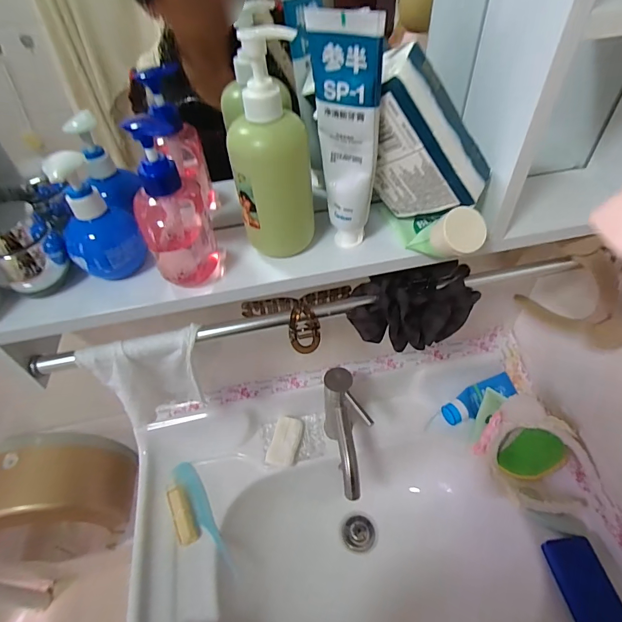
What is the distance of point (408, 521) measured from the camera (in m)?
0.722

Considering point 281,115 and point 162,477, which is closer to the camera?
point 281,115

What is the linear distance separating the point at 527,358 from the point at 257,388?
1.641 ft

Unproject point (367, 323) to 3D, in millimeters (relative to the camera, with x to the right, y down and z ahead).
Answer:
(64, 14, 437)

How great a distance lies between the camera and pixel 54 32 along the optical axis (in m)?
1.424

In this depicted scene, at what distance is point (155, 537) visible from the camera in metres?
0.594

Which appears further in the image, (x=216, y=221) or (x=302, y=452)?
(x=302, y=452)

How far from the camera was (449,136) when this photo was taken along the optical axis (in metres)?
0.318

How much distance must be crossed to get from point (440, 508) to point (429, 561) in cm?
9.3

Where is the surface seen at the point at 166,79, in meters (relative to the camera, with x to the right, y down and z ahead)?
(-0.284, -0.455, 0.760)

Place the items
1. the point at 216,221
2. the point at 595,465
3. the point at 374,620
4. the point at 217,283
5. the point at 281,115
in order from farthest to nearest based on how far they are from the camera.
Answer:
the point at 374,620 → the point at 595,465 → the point at 216,221 → the point at 217,283 → the point at 281,115

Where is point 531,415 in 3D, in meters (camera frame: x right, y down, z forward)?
(0.361, 0.172, 0.633)

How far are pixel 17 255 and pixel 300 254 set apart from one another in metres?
0.256

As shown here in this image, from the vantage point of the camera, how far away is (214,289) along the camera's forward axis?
0.371m

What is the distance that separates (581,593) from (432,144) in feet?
2.040

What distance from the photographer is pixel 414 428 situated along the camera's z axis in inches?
28.62

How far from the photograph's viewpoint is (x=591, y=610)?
0.516m

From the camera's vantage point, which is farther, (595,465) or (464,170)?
(595,465)

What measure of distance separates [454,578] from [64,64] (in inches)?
80.66

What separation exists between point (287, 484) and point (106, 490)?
1.140 ft

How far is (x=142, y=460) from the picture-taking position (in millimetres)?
652

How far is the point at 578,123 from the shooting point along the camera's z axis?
0.463 m

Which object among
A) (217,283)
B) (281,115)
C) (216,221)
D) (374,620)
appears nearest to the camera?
(281,115)
